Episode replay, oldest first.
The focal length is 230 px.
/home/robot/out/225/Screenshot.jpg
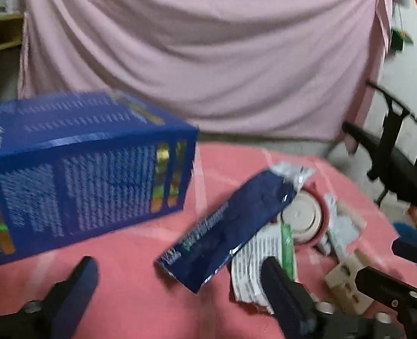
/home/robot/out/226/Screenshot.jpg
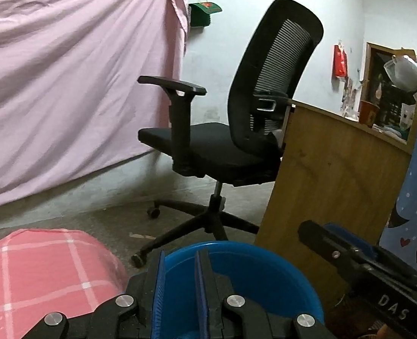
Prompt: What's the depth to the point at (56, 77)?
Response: 74.7 centimeters

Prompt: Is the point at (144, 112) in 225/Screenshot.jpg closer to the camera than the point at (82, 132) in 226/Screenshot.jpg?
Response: Yes

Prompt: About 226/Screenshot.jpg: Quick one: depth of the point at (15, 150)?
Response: 70.8 centimeters

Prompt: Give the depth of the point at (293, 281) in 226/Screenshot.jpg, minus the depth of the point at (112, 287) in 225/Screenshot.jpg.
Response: 21.7 centimeters

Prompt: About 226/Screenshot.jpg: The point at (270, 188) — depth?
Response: 176.9 centimeters

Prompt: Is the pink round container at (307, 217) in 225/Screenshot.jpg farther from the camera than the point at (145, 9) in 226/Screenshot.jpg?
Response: No

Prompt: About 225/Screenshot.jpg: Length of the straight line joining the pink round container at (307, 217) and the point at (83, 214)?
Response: 17.1 centimeters

